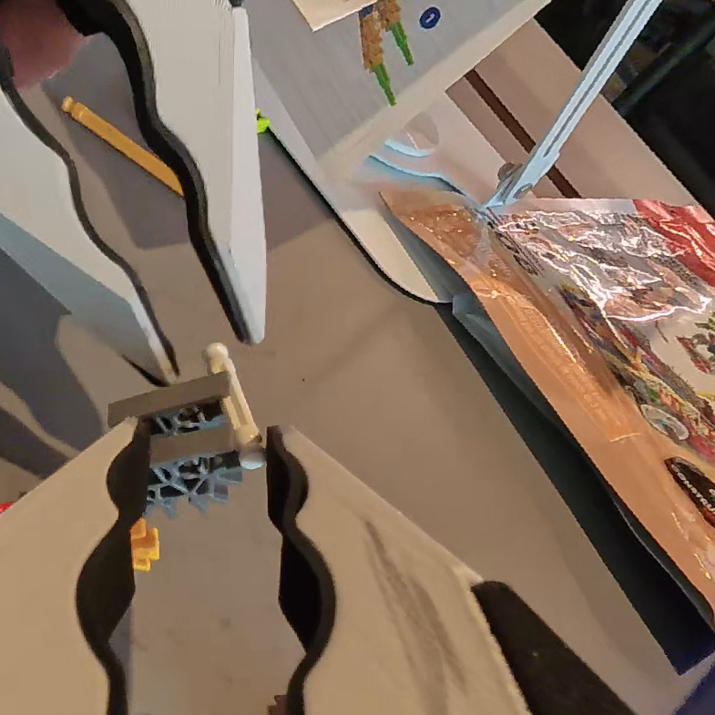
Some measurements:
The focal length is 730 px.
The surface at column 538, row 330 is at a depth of 35.5 cm.
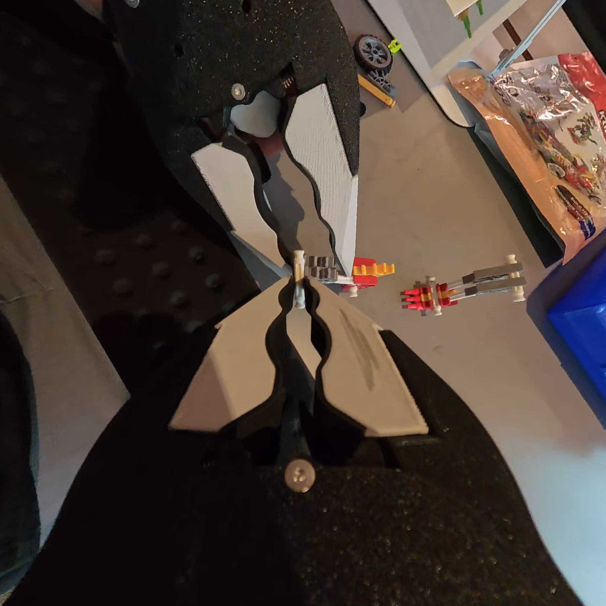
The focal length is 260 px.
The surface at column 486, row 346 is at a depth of 25.3 cm.
